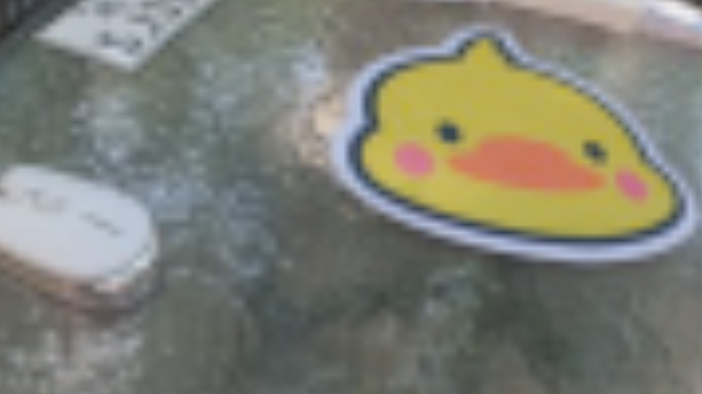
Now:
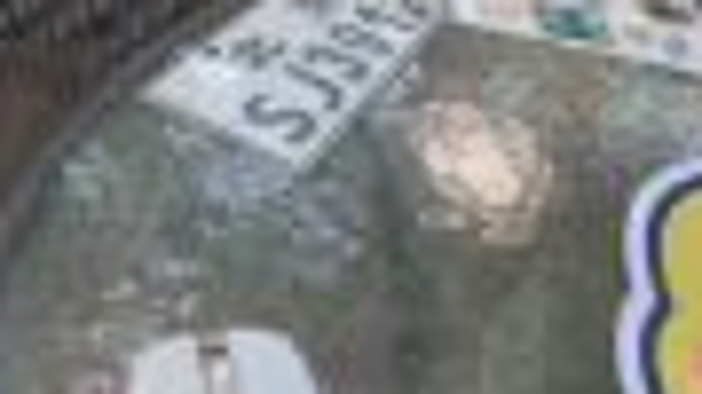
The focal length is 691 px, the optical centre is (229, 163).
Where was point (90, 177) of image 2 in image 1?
[5, 82]
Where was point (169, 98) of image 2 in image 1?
[45, 40]
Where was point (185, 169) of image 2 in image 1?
[61, 73]
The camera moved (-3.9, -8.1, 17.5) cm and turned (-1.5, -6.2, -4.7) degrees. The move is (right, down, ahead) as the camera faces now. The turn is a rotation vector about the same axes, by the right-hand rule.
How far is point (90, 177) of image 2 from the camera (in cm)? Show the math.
In image 1: (5, 82)
Lens distortion: too large to triangulate
Depth: about 27.5 cm
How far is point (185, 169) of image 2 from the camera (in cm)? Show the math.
In image 1: (61, 73)
Lens distortion: small
With the camera's turn undone = (61, 73) rotated by (1.5, 6.2, 4.7) degrees = (146, 46)
Shift in y = 46 - 169 = -123 px
Pixels from centre = 46 - 163 = -117 px
Depth = (focal length * move down - pixels from centre * move ahead) / shift = (691 * (-8.1) - (-117) * 17.5) / (-123) = (-5597.1 - (-2047.5)) / (-123) = -3549.6 / (-123) = 28.9 cm
